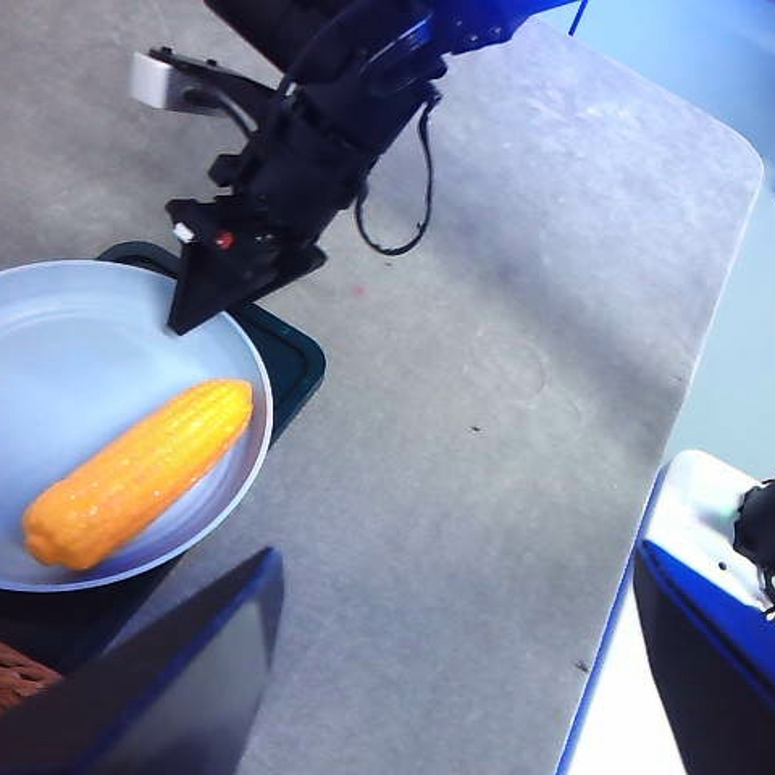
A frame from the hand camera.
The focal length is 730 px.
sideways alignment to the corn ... 165 millimeters to the left
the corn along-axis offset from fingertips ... 232 millimeters
